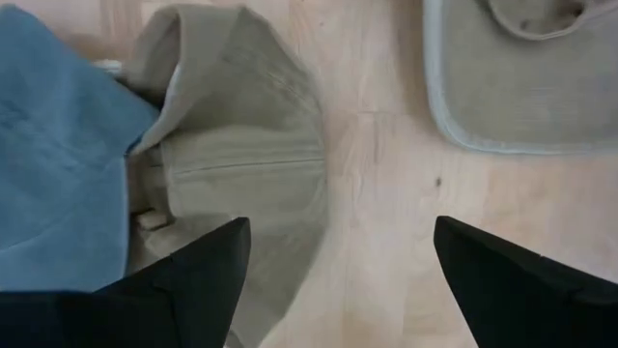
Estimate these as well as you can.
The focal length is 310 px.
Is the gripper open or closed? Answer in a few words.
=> It is open.
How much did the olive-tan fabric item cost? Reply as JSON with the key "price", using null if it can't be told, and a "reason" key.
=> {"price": null, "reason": "The photo doesn't show what it cost."}
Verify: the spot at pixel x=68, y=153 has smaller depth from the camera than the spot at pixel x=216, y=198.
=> yes
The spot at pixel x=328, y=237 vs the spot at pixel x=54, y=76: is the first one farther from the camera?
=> yes
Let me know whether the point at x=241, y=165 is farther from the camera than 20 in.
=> no
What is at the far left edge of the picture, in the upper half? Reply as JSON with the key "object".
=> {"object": "blue cloth"}
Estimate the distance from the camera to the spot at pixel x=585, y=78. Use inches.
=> around 7.8 in
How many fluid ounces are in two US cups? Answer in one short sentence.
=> Two US cups are 16 US fluid ounces.
